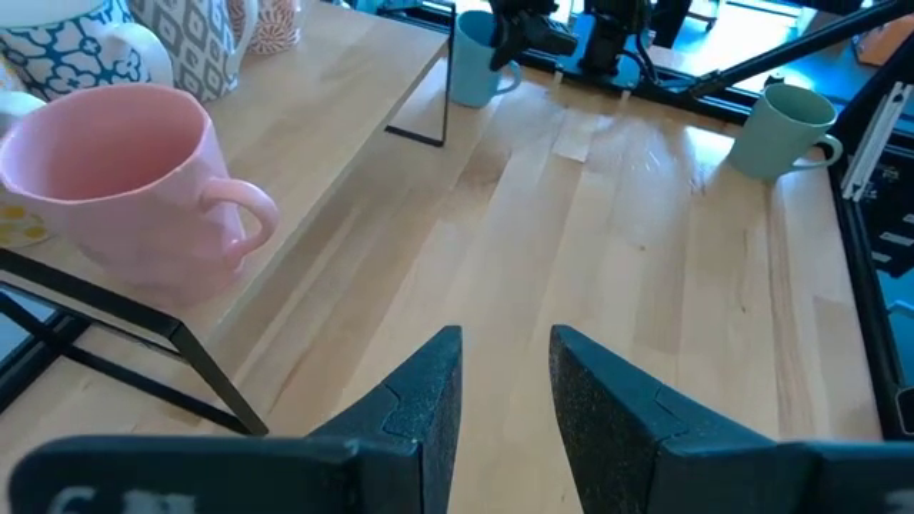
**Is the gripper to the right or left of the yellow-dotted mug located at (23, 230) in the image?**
right

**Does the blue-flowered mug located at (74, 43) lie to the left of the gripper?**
yes

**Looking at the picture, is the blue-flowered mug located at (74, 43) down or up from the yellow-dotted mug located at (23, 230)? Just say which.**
up

